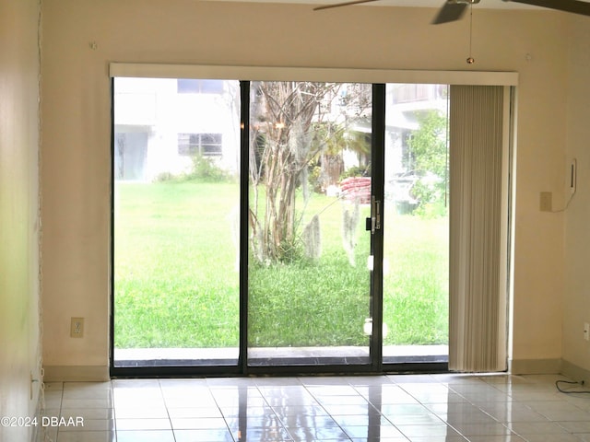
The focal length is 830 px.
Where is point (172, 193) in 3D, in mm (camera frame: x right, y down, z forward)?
(-802, -178, 5457)

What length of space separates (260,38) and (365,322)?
2026mm

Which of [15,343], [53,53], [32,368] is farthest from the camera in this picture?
[53,53]

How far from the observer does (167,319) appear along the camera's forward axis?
5.48m

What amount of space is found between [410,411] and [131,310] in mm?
1935

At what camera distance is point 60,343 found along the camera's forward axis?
17.4ft

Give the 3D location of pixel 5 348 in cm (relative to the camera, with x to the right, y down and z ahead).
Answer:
(-96, 42, 276)

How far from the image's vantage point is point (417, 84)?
18.4ft

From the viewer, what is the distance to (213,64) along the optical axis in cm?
534

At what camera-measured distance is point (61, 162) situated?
5.26 meters

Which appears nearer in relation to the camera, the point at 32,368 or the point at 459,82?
the point at 32,368

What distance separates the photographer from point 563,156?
5703mm

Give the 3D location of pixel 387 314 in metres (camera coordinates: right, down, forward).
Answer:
(0.63, 0.64, 5.69)

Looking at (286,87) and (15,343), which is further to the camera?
(286,87)

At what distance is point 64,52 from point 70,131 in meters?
0.49

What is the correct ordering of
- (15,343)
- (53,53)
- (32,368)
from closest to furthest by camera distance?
(15,343) → (32,368) → (53,53)

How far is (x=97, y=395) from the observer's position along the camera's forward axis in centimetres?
498

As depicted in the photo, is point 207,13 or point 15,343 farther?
point 207,13

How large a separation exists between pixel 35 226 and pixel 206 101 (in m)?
1.50

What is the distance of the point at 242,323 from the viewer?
5.53 m

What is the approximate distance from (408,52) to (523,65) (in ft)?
2.62

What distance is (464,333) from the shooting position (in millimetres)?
5668

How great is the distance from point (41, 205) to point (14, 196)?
1.99 m
